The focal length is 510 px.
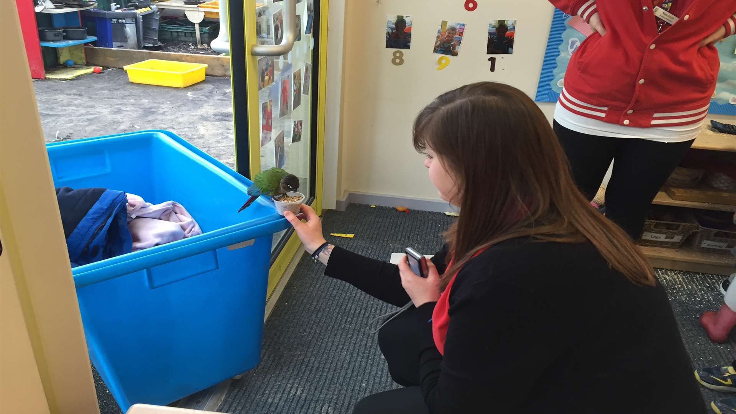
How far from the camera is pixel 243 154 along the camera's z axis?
1.33m

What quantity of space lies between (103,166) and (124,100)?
8.10ft

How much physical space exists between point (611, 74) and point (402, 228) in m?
1.05

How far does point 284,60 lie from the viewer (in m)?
1.53

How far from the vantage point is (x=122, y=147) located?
1358 millimetres

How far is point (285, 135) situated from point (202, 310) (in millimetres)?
747

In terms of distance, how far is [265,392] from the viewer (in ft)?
4.17

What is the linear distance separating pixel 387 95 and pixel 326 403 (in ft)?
4.17

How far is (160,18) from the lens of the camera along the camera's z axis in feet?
16.6

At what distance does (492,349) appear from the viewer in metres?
0.64

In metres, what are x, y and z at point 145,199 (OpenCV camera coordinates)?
(-0.65, -0.02, 1.49)

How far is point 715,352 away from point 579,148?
750 millimetres

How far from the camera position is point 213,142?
117 inches

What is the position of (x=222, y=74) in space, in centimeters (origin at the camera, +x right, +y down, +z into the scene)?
(-129, -117, 450)

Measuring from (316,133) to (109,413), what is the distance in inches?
46.4

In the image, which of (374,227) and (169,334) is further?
(374,227)

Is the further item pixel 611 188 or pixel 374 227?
pixel 374 227

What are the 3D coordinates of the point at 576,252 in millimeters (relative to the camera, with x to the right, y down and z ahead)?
(266, 58, 648)

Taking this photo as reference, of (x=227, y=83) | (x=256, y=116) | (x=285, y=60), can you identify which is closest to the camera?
(x=256, y=116)

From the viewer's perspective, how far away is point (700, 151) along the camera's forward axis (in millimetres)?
1947

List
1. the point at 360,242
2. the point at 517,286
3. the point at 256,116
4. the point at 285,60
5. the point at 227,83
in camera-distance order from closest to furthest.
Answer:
the point at 517,286, the point at 256,116, the point at 285,60, the point at 360,242, the point at 227,83

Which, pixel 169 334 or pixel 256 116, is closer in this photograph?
pixel 169 334

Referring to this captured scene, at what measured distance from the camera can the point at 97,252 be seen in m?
1.08
